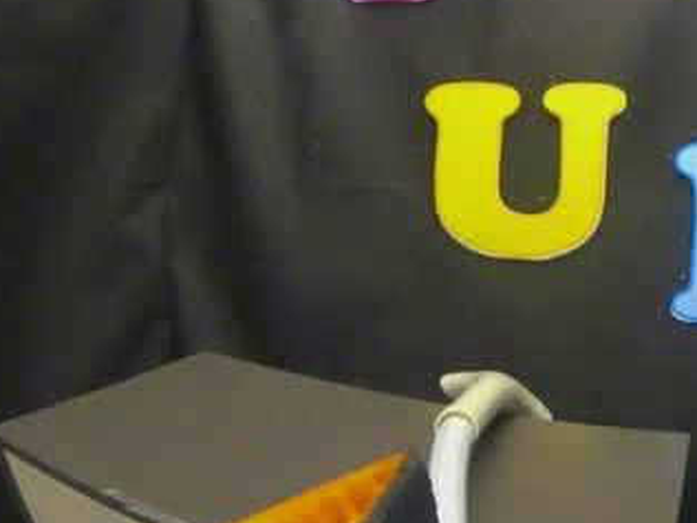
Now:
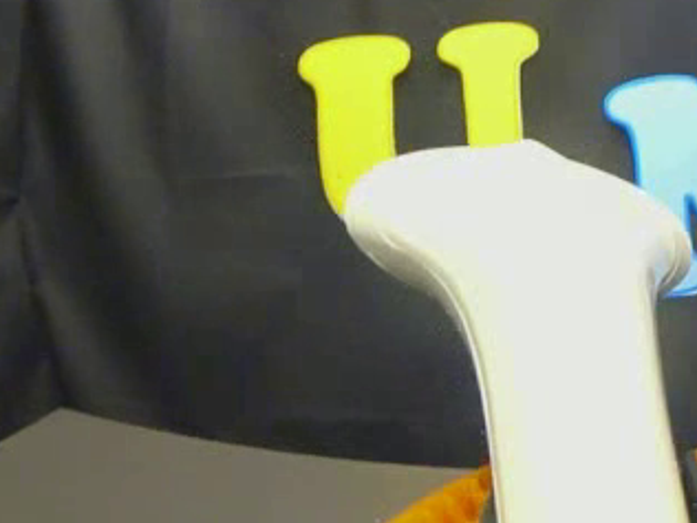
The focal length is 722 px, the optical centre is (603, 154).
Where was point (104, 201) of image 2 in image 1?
[243, 196]
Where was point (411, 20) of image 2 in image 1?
[523, 73]
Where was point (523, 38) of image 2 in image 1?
[615, 98]
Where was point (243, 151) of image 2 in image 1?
[370, 166]
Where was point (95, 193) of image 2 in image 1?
[236, 188]
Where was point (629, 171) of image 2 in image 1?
[689, 215]
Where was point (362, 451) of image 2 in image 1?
hidden
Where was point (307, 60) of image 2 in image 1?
[433, 97]
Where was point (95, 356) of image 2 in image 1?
[214, 324]
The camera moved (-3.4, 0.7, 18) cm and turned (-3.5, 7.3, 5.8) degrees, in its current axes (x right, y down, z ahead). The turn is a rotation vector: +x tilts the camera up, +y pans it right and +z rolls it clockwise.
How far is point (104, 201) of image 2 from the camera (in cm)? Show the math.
Match in image 1: (243, 196)
Lens distortion: too large to triangulate
Depth by eye ≈ 78.9 cm
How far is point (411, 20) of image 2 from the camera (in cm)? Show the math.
Match in image 1: (523, 73)
Lens distortion: too large to triangulate
Depth by eye ≈ 87.4 cm
